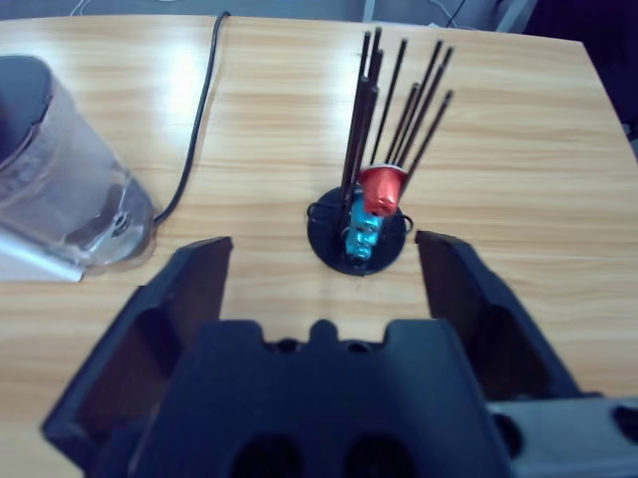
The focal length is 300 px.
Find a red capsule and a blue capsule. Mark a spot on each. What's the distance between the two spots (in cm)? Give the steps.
Red capsule: pixel (382, 188), depth ≈ 19.5 cm
Blue capsule: pixel (359, 237), depth ≈ 25.8 cm
Difference across the image ≈ 3.0 cm
Depth difference = 25.8 − 19.5 = 6.3 cm
Total distance = √(difference across the image² + depth difference²) = √(3.0² + 6.3²) = 7.0 cm
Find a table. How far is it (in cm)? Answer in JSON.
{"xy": [518, 129], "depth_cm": 39.9}
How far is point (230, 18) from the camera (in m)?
0.448
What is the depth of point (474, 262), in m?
0.092
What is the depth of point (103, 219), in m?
0.240
